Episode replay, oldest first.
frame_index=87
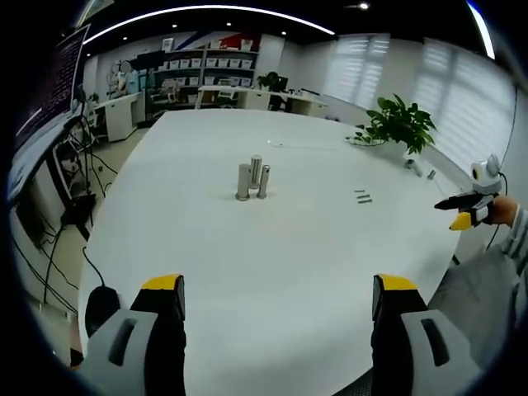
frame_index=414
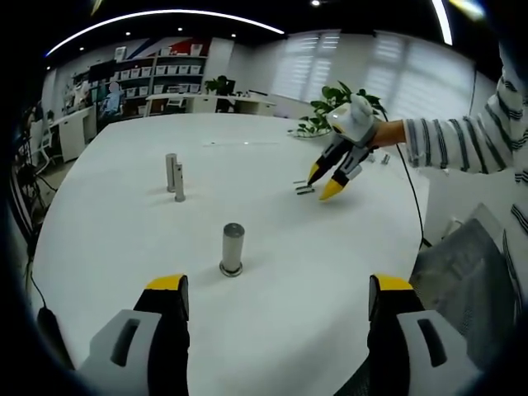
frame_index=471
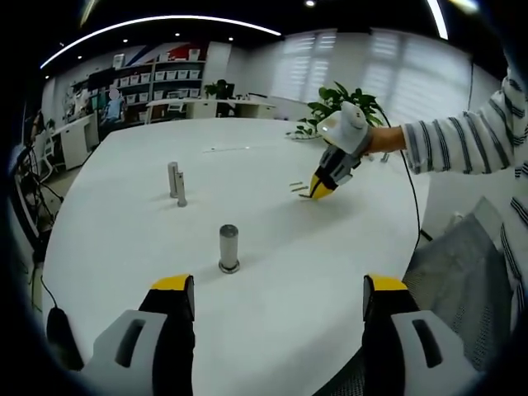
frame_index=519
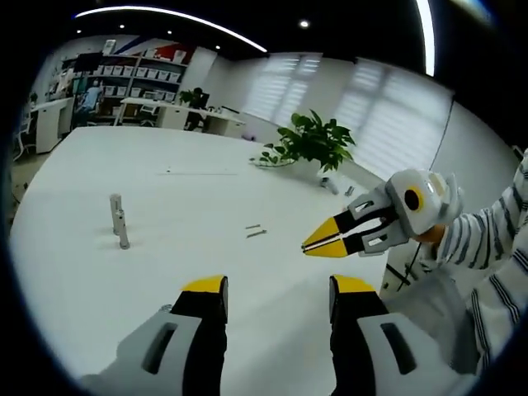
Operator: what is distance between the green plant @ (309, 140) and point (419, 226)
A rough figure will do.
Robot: 73 cm
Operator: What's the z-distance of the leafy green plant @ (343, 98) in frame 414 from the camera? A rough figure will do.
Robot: 74 cm
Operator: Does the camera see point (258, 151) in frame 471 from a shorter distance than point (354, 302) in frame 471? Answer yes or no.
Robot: no
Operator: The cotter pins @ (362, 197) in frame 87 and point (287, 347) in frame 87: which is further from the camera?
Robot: the cotter pins @ (362, 197) in frame 87
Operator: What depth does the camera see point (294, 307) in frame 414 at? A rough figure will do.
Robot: 16 cm
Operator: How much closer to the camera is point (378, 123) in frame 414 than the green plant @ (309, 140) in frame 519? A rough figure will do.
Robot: 53 cm
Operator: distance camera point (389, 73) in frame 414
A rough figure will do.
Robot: 160 cm
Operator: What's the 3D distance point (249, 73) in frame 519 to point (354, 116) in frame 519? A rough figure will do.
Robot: 309 cm
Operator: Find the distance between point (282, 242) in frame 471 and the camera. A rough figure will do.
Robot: 26 cm
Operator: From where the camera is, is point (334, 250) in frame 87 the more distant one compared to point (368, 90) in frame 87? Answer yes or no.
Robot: no
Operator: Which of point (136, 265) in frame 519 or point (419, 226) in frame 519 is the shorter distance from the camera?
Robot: point (419, 226) in frame 519
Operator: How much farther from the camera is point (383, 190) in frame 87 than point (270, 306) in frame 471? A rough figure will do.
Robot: 29 cm
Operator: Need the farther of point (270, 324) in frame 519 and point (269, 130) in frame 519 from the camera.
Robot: point (269, 130) in frame 519
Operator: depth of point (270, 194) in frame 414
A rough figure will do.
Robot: 33 cm
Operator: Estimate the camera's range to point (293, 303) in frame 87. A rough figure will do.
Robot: 18 cm
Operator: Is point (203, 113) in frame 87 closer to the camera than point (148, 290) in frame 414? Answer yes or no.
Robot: no
